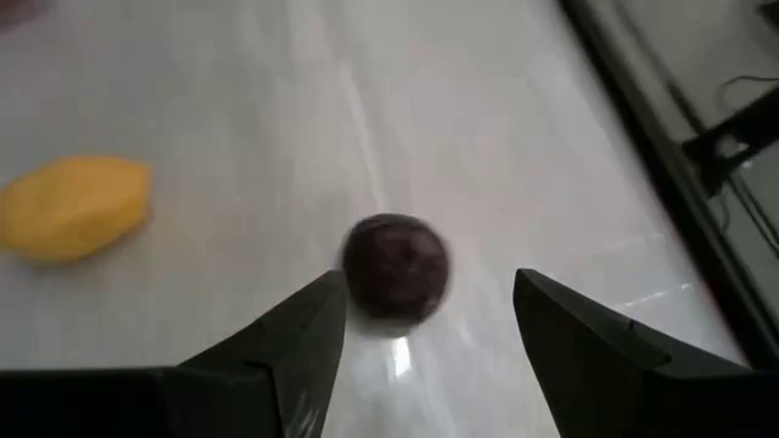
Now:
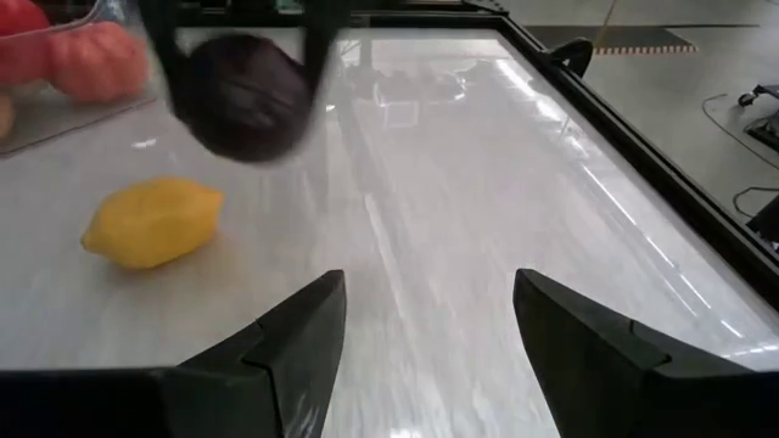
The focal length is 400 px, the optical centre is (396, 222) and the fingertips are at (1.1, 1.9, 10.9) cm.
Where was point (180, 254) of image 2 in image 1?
[106, 244]
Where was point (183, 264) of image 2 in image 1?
[113, 251]
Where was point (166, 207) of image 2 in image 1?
[80, 204]
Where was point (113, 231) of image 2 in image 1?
[23, 235]
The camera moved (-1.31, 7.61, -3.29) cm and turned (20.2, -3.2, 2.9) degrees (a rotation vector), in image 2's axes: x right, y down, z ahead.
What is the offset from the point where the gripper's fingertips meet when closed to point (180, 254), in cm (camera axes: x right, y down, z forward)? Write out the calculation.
Match in image 1: (106, 244)
Lens distortion: small
With the camera's turn undone = (106, 244) rotated by (-20.2, 3.2, -2.9) degrees = (120, 406)
Parallax in y = 406 - 254 = 152 px
Pixels from centre = 406 - 222 = 184 px
Depth = (focal length * move down - pixels from centre * move ahead) / parallax = (400 * 7.61 - 184 * (-3.29)) / 152 = (3044 - (-605.36)) / 152 = 3649.36 / 152 = 24.0 cm
Right of the camera = (x - centre x) * depth / focal length = (180 - 396) * 24.0 / 400 = -13.0 cm
Down from the camera = (y - centre y) * depth / focal length = (254 - 222) * 24.0 / 400 = 1.9 cm
From the fingertips = (right, down, depth) - fingertips = (-13.0, 1.9, 24.0) - (1.1, 1.9, 10.9) = (-14.1, 0.0, 13.1) cm
If I closed now, would that point be between the fingertips? no
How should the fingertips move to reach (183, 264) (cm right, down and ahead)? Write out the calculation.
Match in image 1: (113, 251)
Lens distortion: small
With the camera's turn undone = (113, 251) rotated by (-20.2, 3.2, -2.9) degrees = (125, 414)
Parallax in y = 414 - 264 = 150 px
Pixels from centre = 414 - 222 = 192 px
Depth = (focal length * move down - pixels from centre * move ahead) / parallax = (400 * 7.61 - 192 * (-3.29)) / 150 = (3044 - (-631.68)) / 150 = 3675.68 / 150 = 24.5 cm
Right of the camera = (x - centre x) * depth / focal length = (183 - 396) * 24.5 / 400 = -13.0 cm
Down from the camera = (y - centre y) * depth / focal length = (264 - 222) * 24.5 / 400 = 2.6 cm
From the fingertips = (right, down, depth) - fingertips = (-13.0, 2.6, 24.5) - (1.1, 1.9, 10.9) = (-14.1, 0.7, 13.6) cm
If I closed now, would that point be between the fingertips? no
